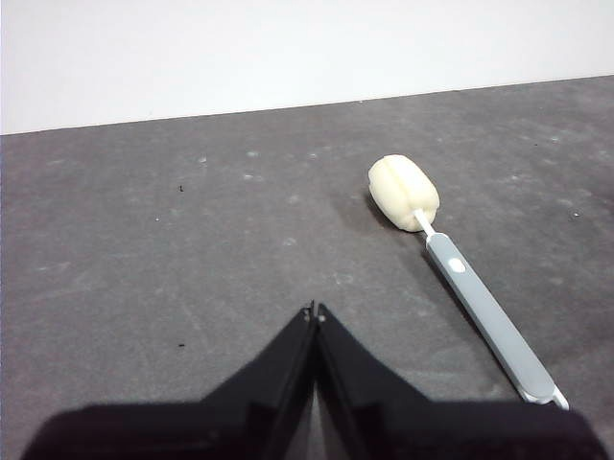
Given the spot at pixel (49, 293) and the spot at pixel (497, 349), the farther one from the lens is the spot at pixel (49, 293).
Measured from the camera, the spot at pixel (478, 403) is 0.06 metres away.
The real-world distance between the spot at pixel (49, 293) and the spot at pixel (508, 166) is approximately 0.50 metres.
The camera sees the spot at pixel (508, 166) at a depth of 0.53 metres.
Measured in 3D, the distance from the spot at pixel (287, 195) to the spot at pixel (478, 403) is 0.43 metres.
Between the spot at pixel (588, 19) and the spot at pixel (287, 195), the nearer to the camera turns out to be the spot at pixel (287, 195).
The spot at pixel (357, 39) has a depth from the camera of 0.70 metres.
